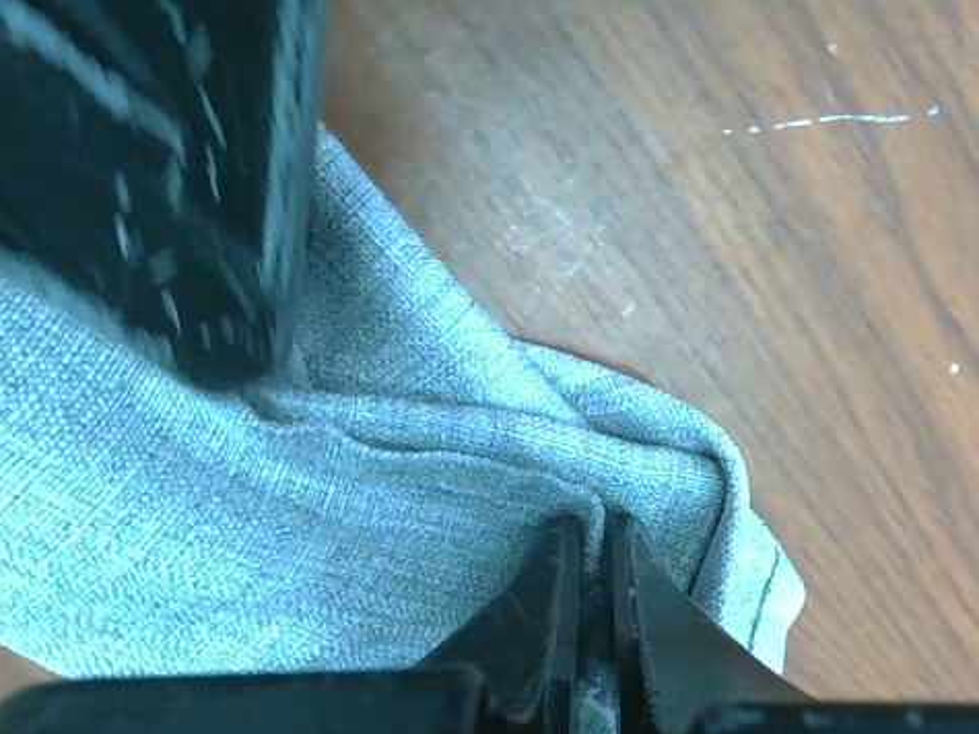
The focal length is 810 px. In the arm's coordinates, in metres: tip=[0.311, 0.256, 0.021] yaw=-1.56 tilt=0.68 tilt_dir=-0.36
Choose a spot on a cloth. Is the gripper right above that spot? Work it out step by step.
Cloth: pixel (322, 518)
Going straight down, the gripper lands at: (583, 517)
Gap right in the image ≈ -0.048 m
Gap up in the image ≈ 0.008 m
Image right, in the arm's axes = (cos(yaw), sin(yaw)) = (cos(-1.56), sin(-1.56)) = (0.011, -1.000)
Image up, in the arm's axes = (-sin(yaw), cos(yaw)) = (1.000, 0.011)
Move = gap right · image right + gap up · image up = -0.048 · (0.011, -1.000) + 0.008 · (1.000, 0.011) = (0.007, 0.048) m
Goal = tip + move = (0.311, 0.256) + (0.007, 0.048) = (0.318, 0.304) m
Distance to move = √(0.007² + 0.048²) = 0.049 m
Lined up (within 0.02 m)? 0.049 ≥ 0.02, so no
